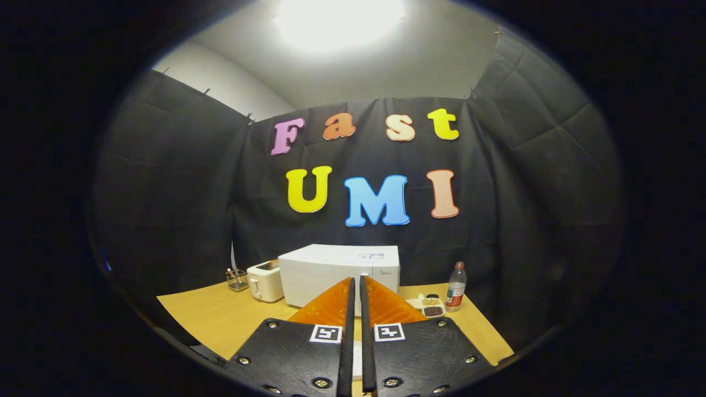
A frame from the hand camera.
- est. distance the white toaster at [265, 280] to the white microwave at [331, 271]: 29.3 centimetres
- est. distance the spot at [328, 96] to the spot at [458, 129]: 221.9 centimetres
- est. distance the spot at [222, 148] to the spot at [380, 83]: 223.1 centimetres
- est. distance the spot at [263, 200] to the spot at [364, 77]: 226.2 centimetres
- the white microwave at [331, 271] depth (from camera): 50.0 centimetres
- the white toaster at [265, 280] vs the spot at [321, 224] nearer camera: The white toaster at [265, 280]
